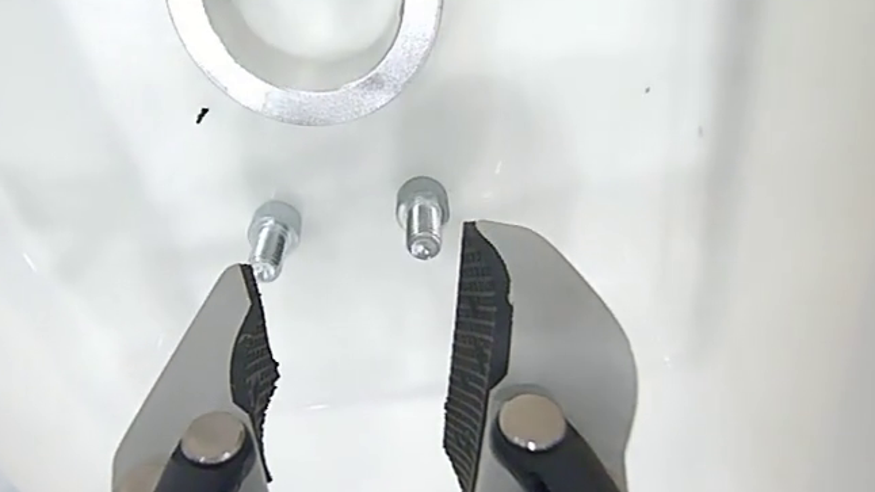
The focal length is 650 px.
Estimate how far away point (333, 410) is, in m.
0.206
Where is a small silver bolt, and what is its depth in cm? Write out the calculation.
Position in the image: (424, 208)
Edges: (423, 176), (423, 259)
Apparent span = 259 - 176 = 83 px
True span ≈ 2.0 cm
Depth = focal length · true span / apparent span = 650 · 2.0 / 83 = 15.7 cm
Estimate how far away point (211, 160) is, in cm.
15.3
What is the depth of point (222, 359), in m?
0.103
